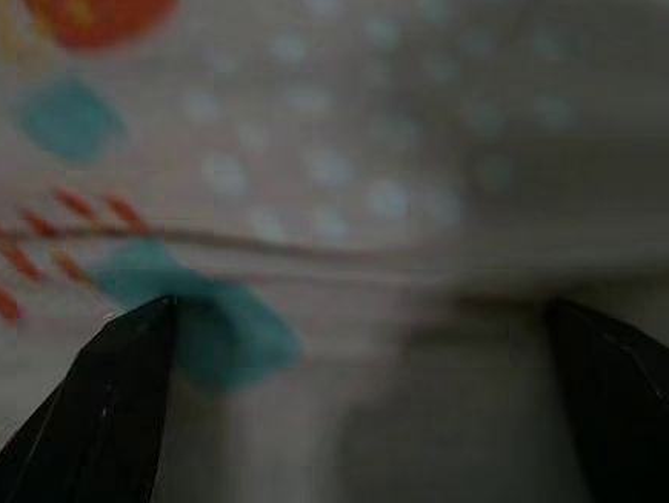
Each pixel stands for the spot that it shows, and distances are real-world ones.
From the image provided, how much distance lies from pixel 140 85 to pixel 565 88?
73 millimetres

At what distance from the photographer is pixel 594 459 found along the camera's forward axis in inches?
3.72

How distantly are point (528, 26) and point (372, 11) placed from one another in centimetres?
2.6

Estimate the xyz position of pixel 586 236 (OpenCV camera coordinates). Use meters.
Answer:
(0.042, -0.003, 0.105)

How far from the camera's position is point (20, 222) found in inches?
4.19

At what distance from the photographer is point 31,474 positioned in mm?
68

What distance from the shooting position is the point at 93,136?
0.106 m

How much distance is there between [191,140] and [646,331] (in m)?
0.084

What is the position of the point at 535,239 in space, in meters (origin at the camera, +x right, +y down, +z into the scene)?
(0.033, -0.002, 0.105)

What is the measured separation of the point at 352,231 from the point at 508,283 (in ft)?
0.088

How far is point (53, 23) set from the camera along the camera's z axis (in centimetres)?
11.1

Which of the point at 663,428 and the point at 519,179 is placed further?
the point at 519,179

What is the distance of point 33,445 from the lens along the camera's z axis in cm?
7.2

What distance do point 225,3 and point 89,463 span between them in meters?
0.079

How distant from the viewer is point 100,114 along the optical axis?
106mm

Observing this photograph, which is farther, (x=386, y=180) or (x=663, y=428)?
(x=386, y=180)

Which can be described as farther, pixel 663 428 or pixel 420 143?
pixel 420 143

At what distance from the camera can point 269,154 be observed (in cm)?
11.0

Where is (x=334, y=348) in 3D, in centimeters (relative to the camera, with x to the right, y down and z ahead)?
(0.0, 1.6, 10.5)

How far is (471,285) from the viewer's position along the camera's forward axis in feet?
0.333

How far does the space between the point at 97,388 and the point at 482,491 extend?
60 mm
